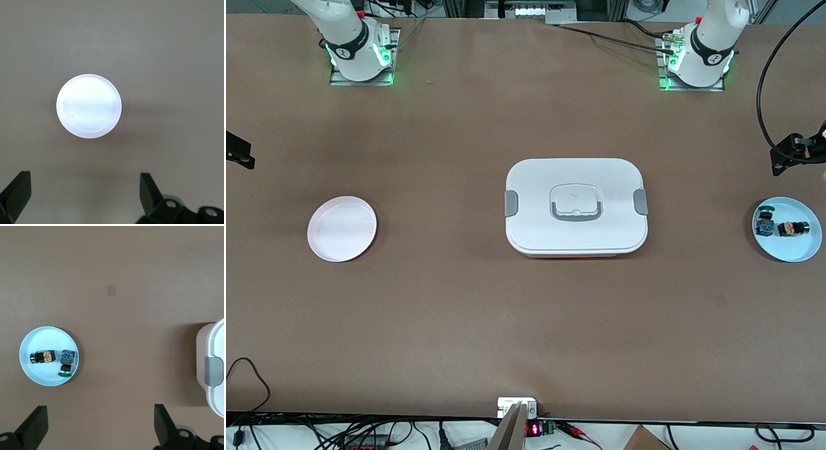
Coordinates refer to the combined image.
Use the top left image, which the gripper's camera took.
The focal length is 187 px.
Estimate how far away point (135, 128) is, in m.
0.56
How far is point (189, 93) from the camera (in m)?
0.54
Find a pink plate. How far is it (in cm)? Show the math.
Position in the image: (89, 106)
Endpoints: (56, 106), (121, 106)
Span in pixels = 121 - 56 = 65 px
Real span ≈ 18.7 cm
Distance from the camera = focal length × real span / span in pixels = 187 × 18.7 / 65 = 53.8 cm
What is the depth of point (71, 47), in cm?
52.0
